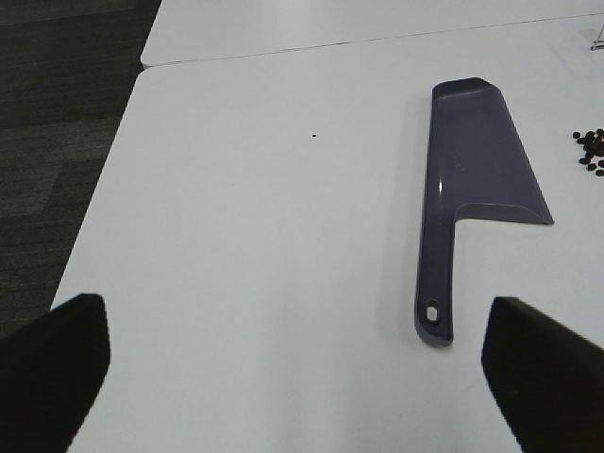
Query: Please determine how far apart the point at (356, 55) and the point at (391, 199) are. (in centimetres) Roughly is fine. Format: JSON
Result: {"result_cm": 27}
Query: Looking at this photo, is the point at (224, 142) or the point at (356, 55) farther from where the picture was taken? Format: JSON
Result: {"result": "point at (356, 55)"}
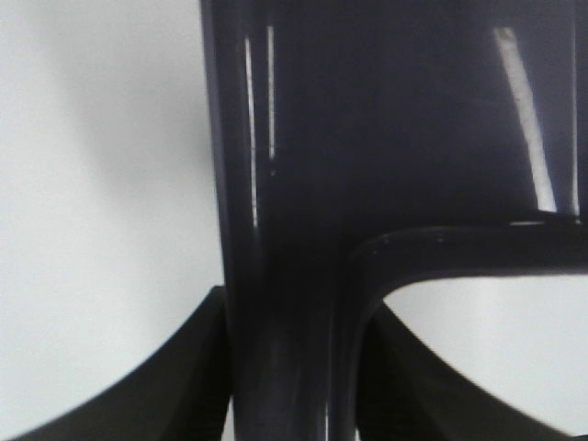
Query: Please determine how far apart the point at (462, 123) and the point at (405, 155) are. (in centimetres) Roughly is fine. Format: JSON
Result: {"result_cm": 2}
